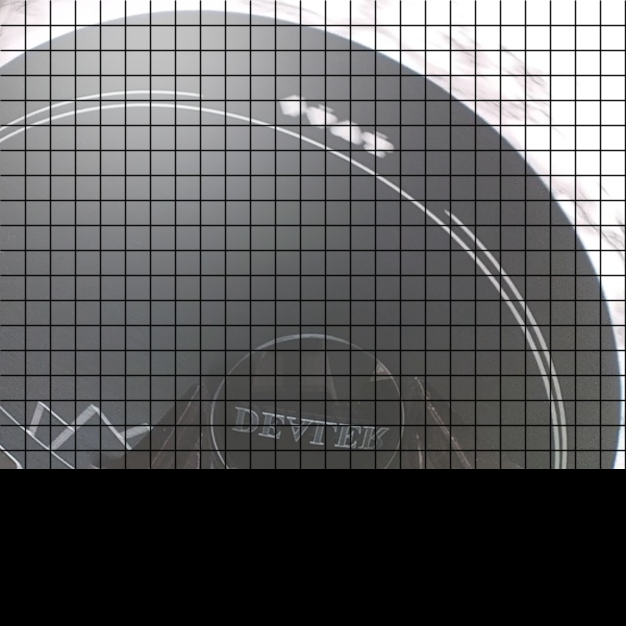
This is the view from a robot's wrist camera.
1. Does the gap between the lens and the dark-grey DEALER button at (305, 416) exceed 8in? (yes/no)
no
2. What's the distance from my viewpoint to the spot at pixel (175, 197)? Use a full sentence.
The range from the camera to the spot at pixel (175, 197) is 4.2in.
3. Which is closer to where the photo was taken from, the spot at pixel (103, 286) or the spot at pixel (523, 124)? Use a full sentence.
In this photo, of the spot at pixel (103, 286) and the spot at pixel (523, 124), the one closer to the camera is the spot at pixel (103, 286).
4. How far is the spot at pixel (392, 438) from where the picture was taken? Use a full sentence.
The spot at pixel (392, 438) appears at a camera distance of 3.3in.
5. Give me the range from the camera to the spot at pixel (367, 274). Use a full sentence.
The distance from the camera to the spot at pixel (367, 274) is 4.2in.
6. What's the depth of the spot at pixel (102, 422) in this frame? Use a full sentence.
The estimated depth of the spot at pixel (102, 422) from the camera is 3.5in.
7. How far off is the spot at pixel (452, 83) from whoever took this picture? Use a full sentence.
The depth of the spot at pixel (452, 83) is 5.0in.
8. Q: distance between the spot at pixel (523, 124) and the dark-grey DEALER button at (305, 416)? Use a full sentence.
As the crow flies, the spot at pixel (523, 124) to the dark-grey DEALER button at (305, 416) is 5.8in.
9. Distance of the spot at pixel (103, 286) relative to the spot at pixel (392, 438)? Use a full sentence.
The estimated distance from the spot at pixel (103, 286) to the spot at pixel (392, 438) is 4.1in.
